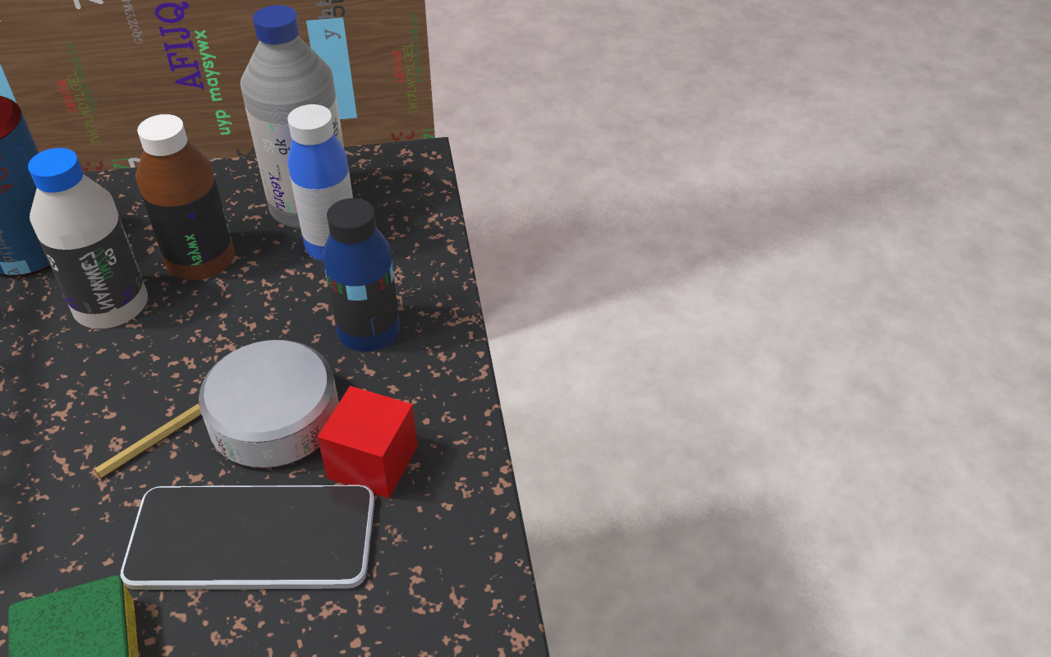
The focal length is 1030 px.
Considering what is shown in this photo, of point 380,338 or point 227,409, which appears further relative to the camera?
point 380,338

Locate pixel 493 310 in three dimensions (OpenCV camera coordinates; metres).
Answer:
(-0.051, -0.029, 1.674)

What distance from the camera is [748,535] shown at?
1384mm

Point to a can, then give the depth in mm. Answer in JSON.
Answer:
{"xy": [268, 402], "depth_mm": 644}

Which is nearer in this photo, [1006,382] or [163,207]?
[163,207]

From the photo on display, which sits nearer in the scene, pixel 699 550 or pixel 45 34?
pixel 45 34

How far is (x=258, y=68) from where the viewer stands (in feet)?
2.384

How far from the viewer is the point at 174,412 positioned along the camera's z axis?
683 millimetres

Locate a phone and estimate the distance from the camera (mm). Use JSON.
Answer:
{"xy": [250, 538], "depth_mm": 608}

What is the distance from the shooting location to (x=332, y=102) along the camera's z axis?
0.758m

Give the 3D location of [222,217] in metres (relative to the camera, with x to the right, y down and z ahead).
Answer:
(-0.223, -0.082, 0.758)

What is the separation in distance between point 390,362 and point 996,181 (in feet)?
5.133

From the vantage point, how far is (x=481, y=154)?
196.1cm

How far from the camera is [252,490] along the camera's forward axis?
631 millimetres

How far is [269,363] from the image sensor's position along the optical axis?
2.188 ft

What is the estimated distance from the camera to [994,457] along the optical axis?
4.835 ft

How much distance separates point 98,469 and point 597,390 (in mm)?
989

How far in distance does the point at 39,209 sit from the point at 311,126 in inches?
7.22

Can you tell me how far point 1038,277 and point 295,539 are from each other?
151.7 centimetres
